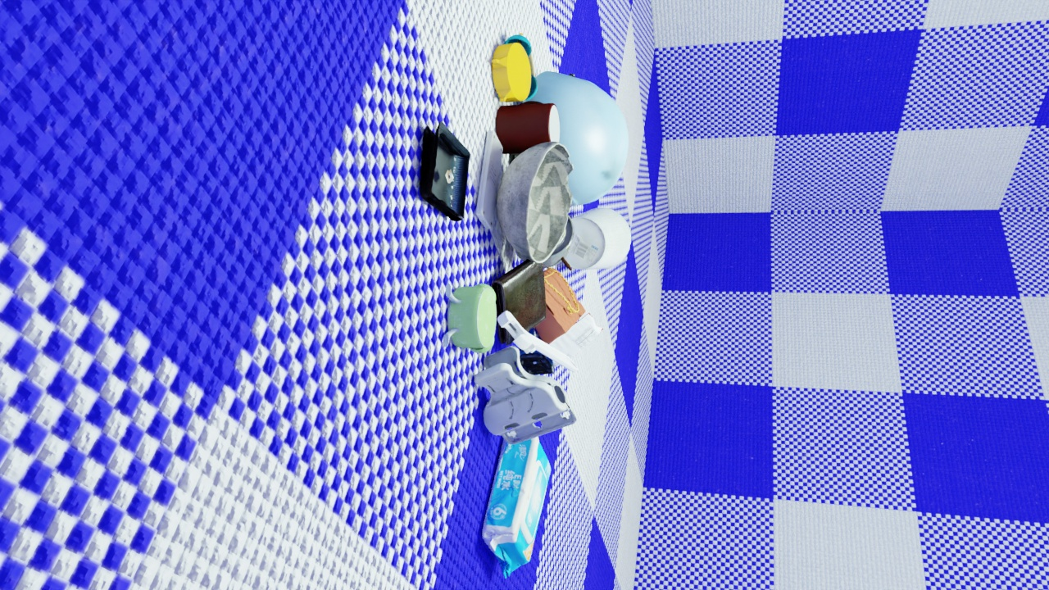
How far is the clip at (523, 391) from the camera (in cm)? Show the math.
Opposite edges: (501, 348), (537, 437)
Real size across the view ≈ 13.7 cm
Apparent size = √((537 - 501)² + (437 - 348)²) = 96 px
Focal length ≈ 750 px
Depth = focal length × real size / apparent size = 750 × 13.7 / 96 = 107.0 cm
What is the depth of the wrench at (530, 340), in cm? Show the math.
Opposite edges: (500, 314), (575, 370)
Real size across the view ≈ 14.9 cm
Apparent size = √((575 - 500)² + (370 - 314)²) = 94 px
Depth = focal length × real size / apparent size = 750 × 14.9 / 94 = 118.9 cm
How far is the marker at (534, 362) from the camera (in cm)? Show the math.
Opposite edges: (533, 330), (530, 372)
Real size across the view ≈ 7.6 cm
Apparent size = √((533 - 530)² + (372 - 330)²) = 42 px
Depth = focal length × real size / apparent size = 750 × 7.6 / 42 = 135.7 cm
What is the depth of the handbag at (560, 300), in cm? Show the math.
Opposite edges: (551, 267), (551, 343)
Real size across the view ≈ 13.4 cm
Apparent size = 343 - 267 = 76 px
Depth = focal length × real size / apparent size = 750 × 13.4 / 76 = 132.2 cm
